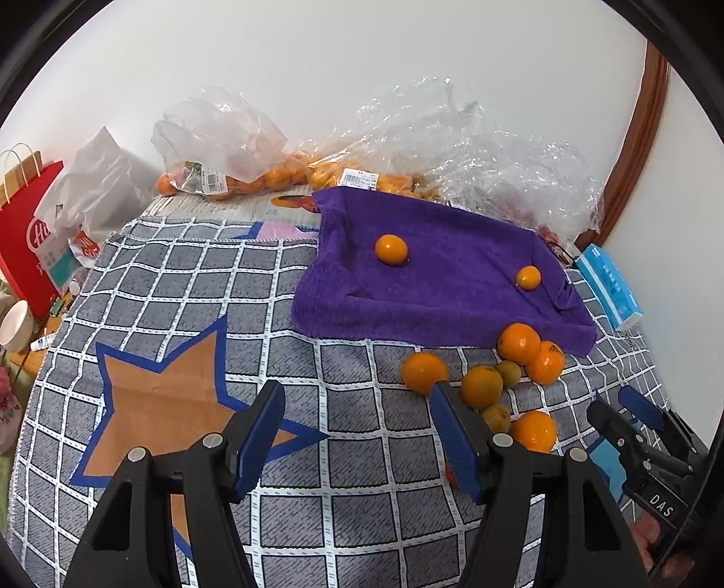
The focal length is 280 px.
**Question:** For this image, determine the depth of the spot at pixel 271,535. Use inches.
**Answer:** 4.6 in

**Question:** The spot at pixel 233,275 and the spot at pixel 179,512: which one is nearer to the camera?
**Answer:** the spot at pixel 179,512

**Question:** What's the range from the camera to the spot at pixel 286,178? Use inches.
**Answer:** 14.7 in

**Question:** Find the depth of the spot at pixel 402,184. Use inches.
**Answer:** 15.2 in

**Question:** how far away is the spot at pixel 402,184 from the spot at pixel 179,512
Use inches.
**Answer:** 17.9 in

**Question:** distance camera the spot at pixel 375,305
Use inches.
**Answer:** 8.1 in

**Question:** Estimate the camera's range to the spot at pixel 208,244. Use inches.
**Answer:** 10.5 in

